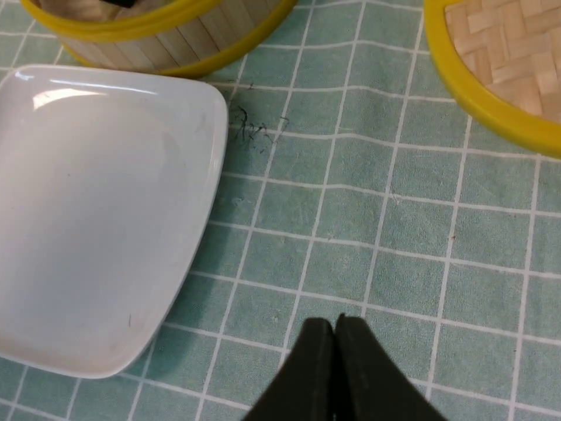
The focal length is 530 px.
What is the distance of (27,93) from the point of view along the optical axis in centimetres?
50.5

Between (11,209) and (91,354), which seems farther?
(11,209)

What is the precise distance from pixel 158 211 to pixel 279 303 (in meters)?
0.126

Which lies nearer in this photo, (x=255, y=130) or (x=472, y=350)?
(x=472, y=350)

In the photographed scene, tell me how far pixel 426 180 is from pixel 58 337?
0.979 ft

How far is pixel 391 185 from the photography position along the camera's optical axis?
1.235ft

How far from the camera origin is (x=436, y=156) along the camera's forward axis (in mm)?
373

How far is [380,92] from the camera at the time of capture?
40.3 centimetres

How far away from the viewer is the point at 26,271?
0.445m

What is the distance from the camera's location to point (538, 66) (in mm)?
348

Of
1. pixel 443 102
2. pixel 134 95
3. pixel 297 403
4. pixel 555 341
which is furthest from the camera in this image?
pixel 134 95

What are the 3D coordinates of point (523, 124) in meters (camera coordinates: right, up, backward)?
(0.161, 0.057, -0.343)

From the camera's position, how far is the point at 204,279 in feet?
1.305

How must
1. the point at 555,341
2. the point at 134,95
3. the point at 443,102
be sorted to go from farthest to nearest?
the point at 134,95 > the point at 443,102 > the point at 555,341

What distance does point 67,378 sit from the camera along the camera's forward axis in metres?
0.407

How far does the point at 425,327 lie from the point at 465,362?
31 mm

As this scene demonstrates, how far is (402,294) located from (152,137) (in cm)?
24.5

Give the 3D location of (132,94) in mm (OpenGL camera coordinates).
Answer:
(-126, 100, -468)

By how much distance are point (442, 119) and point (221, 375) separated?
24.0cm

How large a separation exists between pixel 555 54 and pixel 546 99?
0.032 meters

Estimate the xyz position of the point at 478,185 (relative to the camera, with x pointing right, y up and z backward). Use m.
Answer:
(0.136, 0.017, -0.355)

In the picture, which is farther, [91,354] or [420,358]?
[91,354]

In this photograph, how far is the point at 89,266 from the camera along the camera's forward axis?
42.7 cm
